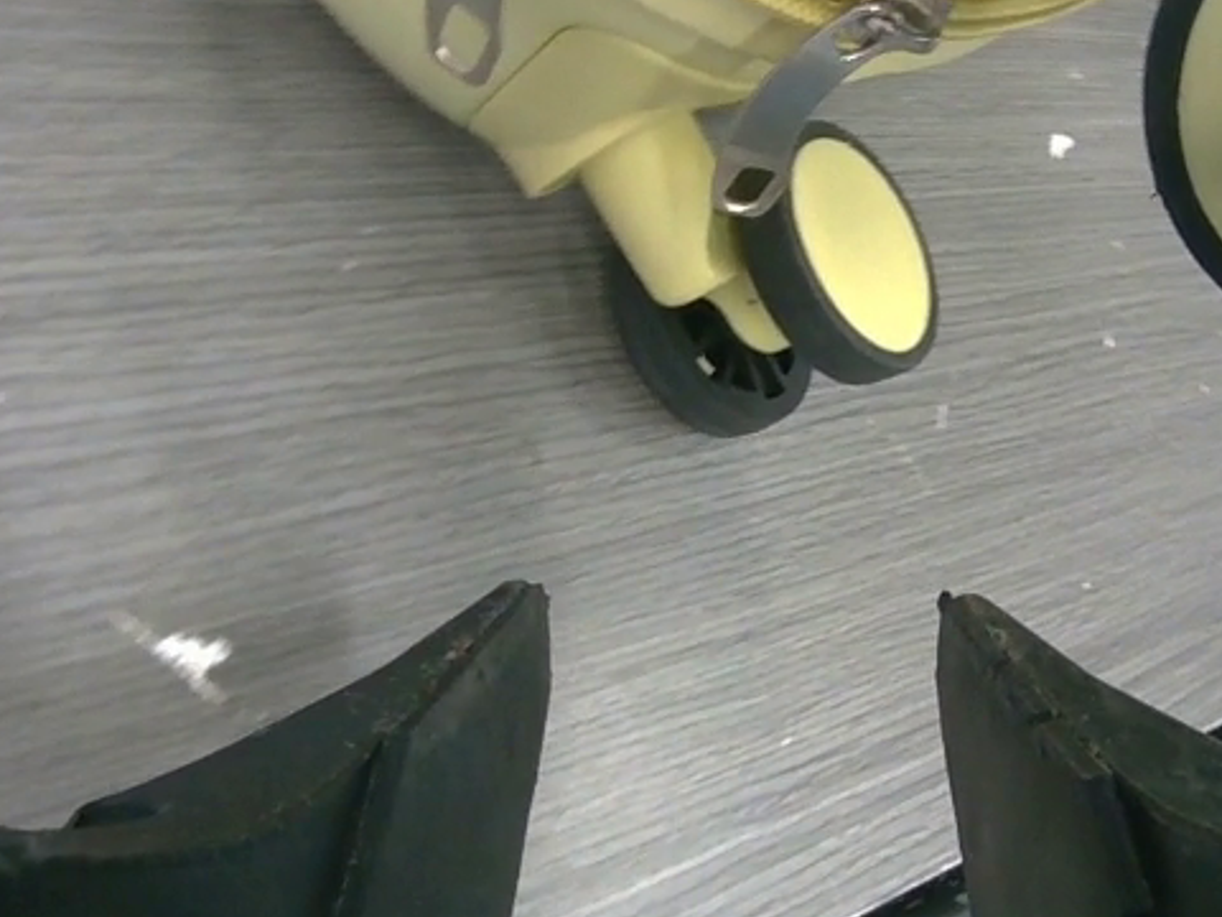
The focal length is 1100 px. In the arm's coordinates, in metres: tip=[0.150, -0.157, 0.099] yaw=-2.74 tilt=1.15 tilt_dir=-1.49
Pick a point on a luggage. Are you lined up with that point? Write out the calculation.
Luggage: pixel (589, 3)
Spot straight below the gripper: (492, 636)
Offset right in the image ≈ -0.023 m, ignoring height (the point only appears right of the landing spot because of the viewpoint)
Offset up in the image ≈ 0.085 m
Image right, in the arm's axes = (cos(yaw), sin(yaw)) = (cos(-2.74), sin(-2.74)) = (-0.920, -0.391)
Image up, in the arm's axes = (-sin(yaw), cos(yaw)) = (0.391, -0.920)
Move = offset right × image right + offset up × image up = -0.023 × (-0.920, -0.391) + 0.085 × (0.391, -0.920) = (0.054, -0.069) m
Goal = tip + move = (0.150, -0.157) + (0.054, -0.069) = (0.204, -0.226) m
Distance to move = √(0.054² + (-0.069)²) = 0.088 m
Lined up (within 0.02 m)? 0.088 ≥ 0.02, so no
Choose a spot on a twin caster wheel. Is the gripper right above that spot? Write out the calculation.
Twin caster wheel: pixel (836, 258)
Spot straight below the gripper: (492, 636)
Offset right in the image ≈ 0.044 m
Offset up in the image ≈ 0.071 m
Image right, in the arm's axes = (cos(yaw), sin(yaw)) = (cos(-2.74), sin(-2.74)) = (-0.920, -0.391)
Image up, in the arm's axes = (-sin(yaw), cos(yaw)) = (0.391, -0.920)
Move = offset right × image right + offset up × image up = 0.044 × (-0.920, -0.391) + 0.071 × (0.391, -0.920) = (-0.013, -0.083) m
Goal = tip + move = (0.150, -0.157) + (-0.013, -0.083) = (0.137, -0.240) m
Distance to move = √((-0.013)² + (-0.083)²) = 0.084 m
Lined up (within 0.02 m)? 0.084 ≥ 0.02, so no
